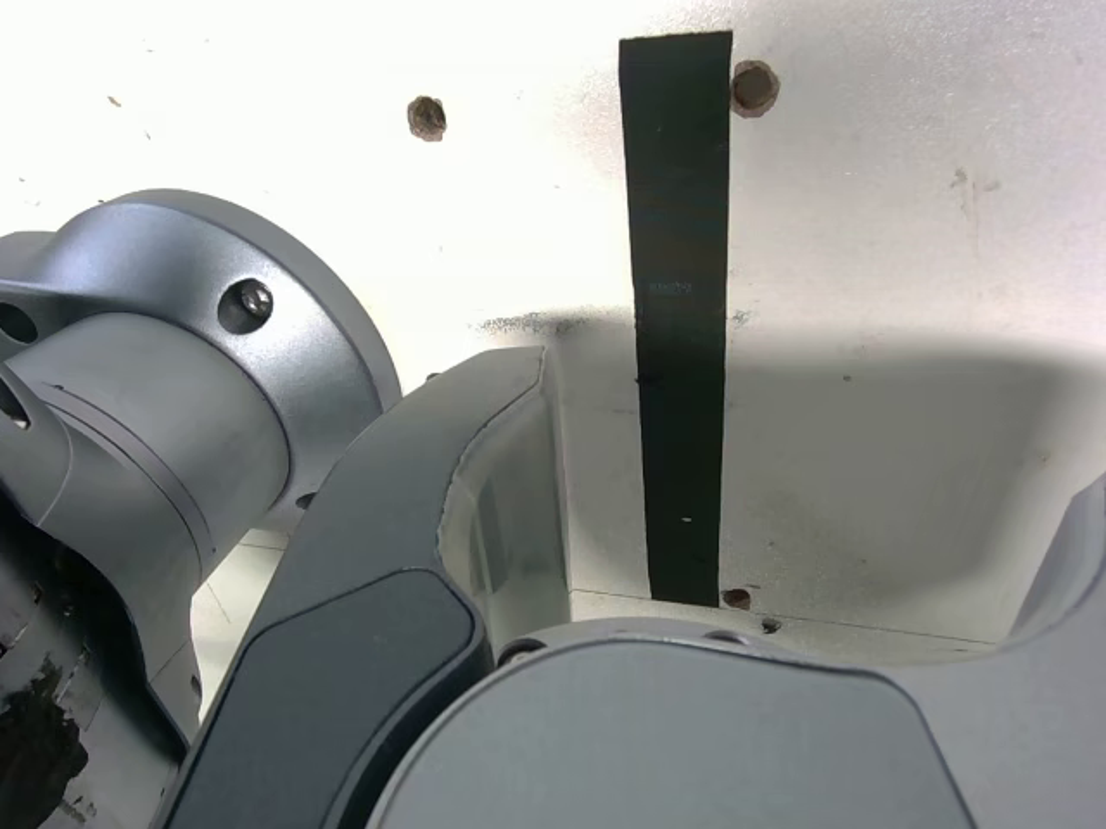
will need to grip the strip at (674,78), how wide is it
1.9 cm
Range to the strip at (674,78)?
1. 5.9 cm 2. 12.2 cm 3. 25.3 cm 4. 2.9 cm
2.
